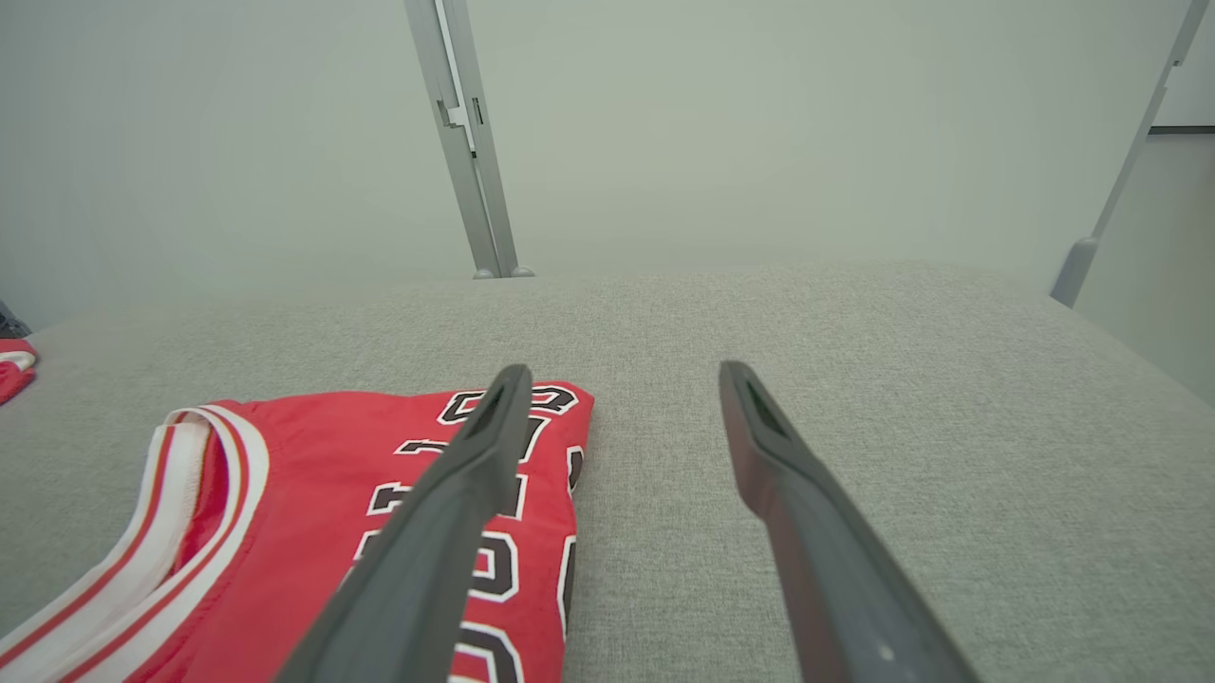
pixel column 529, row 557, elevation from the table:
0.034 m.
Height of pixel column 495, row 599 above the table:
0.038 m.
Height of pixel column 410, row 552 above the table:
0.132 m.
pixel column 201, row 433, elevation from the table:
0.031 m.
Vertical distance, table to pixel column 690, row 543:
0.000 m.
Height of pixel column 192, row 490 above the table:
0.020 m.
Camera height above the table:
0.190 m.
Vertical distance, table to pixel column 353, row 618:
0.133 m.
